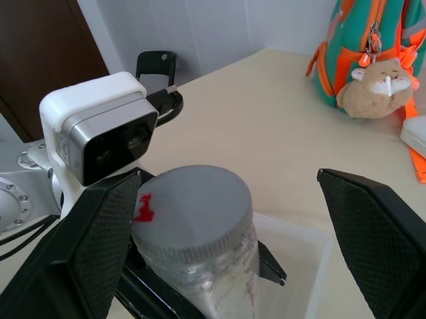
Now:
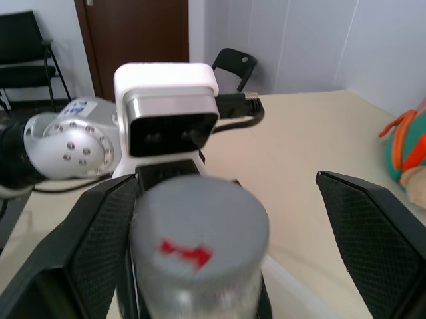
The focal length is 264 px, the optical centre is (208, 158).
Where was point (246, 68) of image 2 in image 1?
[168, 64]
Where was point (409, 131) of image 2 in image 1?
[327, 58]
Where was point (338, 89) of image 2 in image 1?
[257, 50]
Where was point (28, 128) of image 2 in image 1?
out of view
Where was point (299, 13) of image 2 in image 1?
out of view
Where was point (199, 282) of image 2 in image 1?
moved
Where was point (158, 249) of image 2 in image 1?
moved
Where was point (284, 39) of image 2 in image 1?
[192, 23]
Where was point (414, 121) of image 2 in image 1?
[327, 49]
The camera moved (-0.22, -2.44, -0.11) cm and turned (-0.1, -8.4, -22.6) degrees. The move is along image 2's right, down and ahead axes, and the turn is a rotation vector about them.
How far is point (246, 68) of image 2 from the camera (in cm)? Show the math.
In image 1: (168, 64)
Lens distortion: small
Corrected for the turn = (168, 64) rotated by (0.1, 8.4, 22.6) degrees = (245, 63)
Parallax in y = 63 - 68 = -5 px, too small to triangulate
Estimated depth: about 122.9 cm
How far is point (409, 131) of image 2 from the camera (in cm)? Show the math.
In image 1: (327, 58)
Lens distortion: small
Corrected for the turn = (327, 58) rotated by (0.1, 8.4, 22.6) degrees = (410, 115)
Parallax in y = 115 - 131 = -16 px
Pixels from centre = 115 - 158 = -43 px
Depth = (focal length * move down - pixels from centre * move ahead) / parallax = (264 * (-2.44) - (-43) * (-0.11)) / (-16) = (-644.16 - 4.73) / (-16) = -648.89 / (-16) = 40.6 cm
